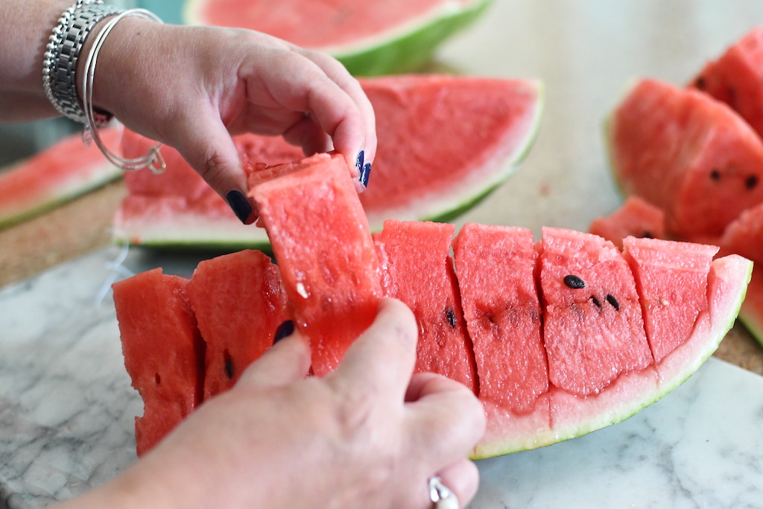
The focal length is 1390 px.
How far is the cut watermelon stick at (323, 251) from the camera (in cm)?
50.7
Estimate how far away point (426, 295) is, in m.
0.545
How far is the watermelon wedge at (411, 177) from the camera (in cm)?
69.2
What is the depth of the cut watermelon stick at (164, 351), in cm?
54.1
